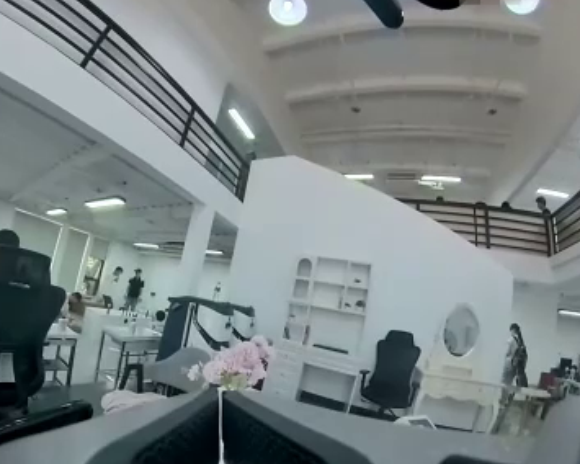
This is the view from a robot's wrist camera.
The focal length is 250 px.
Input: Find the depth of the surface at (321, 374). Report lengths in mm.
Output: 2725 mm
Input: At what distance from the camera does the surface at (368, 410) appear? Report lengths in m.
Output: 2.413 m
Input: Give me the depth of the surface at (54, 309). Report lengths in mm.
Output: 751 mm
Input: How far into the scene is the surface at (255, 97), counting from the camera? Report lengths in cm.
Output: 435.5 cm
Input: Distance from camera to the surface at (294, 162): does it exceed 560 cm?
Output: no
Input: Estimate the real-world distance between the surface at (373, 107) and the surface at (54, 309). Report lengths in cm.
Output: 651.1 cm
